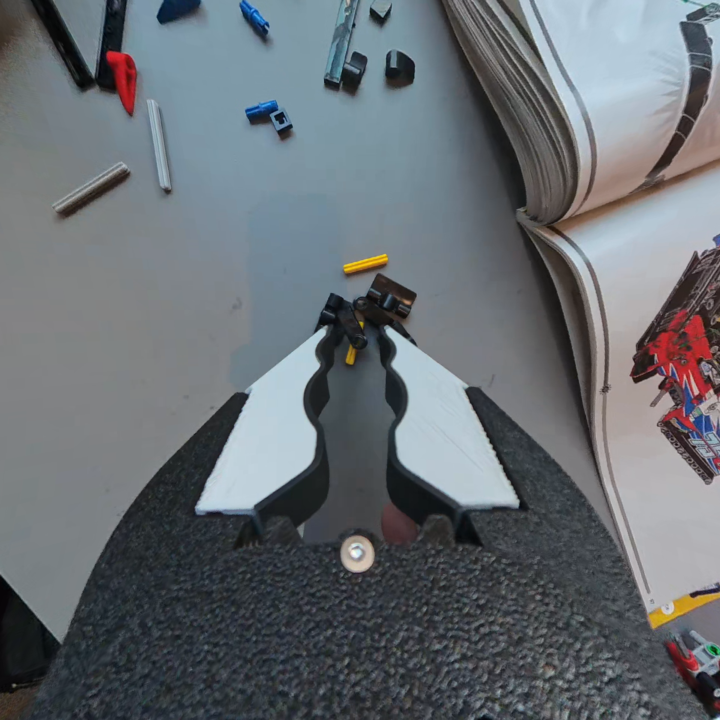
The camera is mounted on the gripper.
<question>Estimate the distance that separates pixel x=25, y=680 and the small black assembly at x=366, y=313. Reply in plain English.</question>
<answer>Around 420mm.</answer>
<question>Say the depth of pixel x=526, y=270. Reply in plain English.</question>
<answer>Looks like 165mm.</answer>
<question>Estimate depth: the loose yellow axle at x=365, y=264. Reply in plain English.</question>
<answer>Close to 155mm.</answer>
